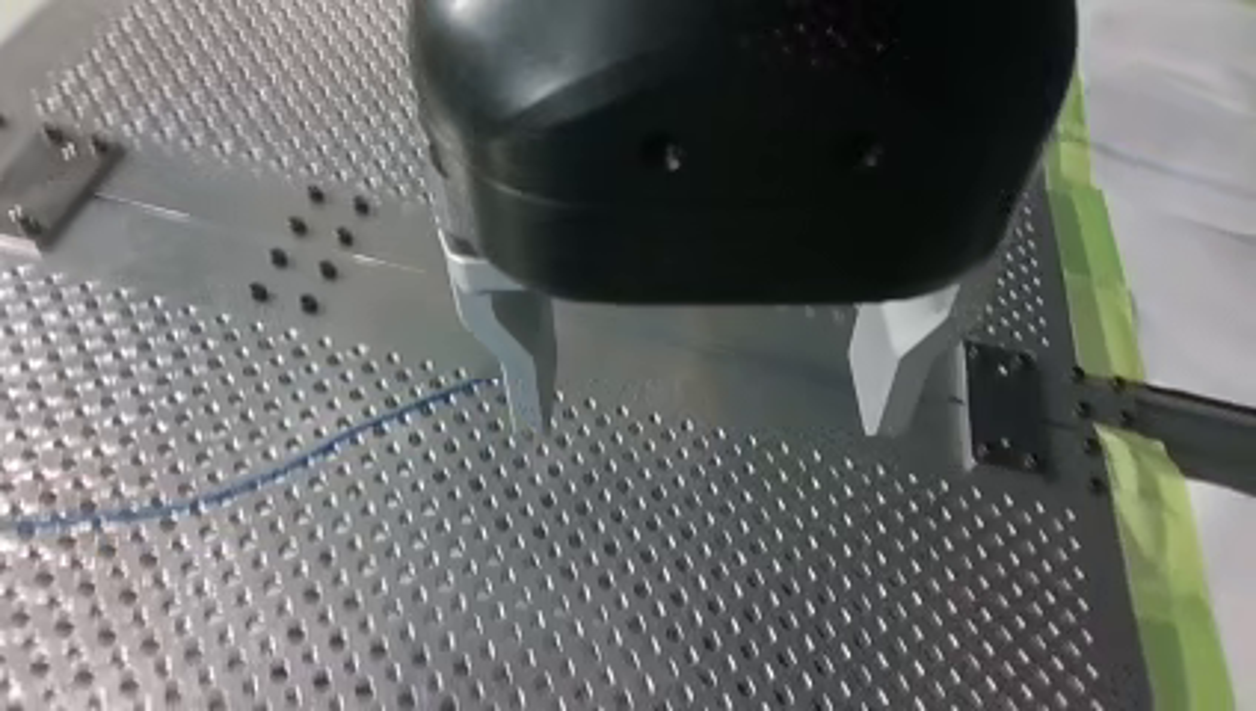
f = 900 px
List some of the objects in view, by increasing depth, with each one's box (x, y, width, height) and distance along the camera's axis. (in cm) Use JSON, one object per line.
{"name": "green tape", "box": [1046, 80, 189, 631], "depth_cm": 50.6}
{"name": "black metal bracket", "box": [0, 124, 121, 131], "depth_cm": 56.2}
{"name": "black metal bracket", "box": [966, 344, 83, 130], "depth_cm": 57.7}
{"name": "black metal bracket", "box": [1075, 370, 181, 125], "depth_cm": 61.3}

